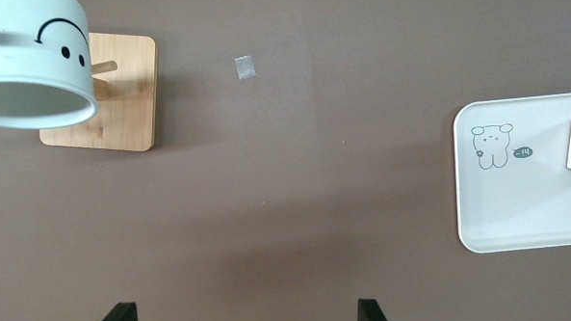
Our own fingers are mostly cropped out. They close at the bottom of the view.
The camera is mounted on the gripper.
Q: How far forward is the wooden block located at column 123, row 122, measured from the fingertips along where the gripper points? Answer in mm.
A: approximately 368 mm
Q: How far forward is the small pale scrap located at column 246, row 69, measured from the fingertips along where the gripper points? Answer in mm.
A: approximately 379 mm
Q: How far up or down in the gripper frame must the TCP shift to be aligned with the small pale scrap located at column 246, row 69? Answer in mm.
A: 168 mm up
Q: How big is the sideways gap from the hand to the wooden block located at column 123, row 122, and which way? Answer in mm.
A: 201 mm to the left
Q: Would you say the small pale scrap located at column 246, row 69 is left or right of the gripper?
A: left
